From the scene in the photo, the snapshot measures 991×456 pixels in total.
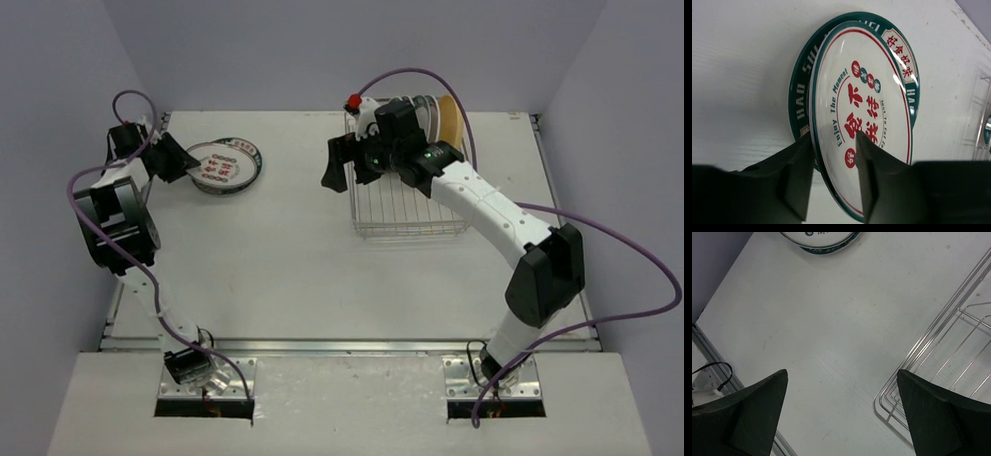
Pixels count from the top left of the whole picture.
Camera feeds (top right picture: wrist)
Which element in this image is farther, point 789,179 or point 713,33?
point 713,33

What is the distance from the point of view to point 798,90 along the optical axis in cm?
16.3

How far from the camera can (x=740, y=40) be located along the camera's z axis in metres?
0.156

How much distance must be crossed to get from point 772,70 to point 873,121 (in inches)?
4.47

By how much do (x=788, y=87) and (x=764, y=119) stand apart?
0.040 m

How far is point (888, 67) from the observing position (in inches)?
8.18

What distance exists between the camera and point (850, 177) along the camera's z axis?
0.496 ft

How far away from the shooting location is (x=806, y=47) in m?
0.161

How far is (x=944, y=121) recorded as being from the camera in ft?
1.223

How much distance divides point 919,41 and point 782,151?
282 millimetres

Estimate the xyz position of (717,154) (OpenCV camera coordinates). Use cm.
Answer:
(-11.1, 3.5, 16.0)

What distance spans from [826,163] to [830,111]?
40 mm

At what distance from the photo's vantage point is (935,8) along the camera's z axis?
0.298 metres

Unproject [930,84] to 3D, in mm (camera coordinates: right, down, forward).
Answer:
(157, -53, 325)

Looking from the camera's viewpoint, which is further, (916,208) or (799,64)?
(799,64)

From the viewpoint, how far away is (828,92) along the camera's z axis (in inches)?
5.71

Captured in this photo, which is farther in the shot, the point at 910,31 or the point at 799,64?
the point at 910,31
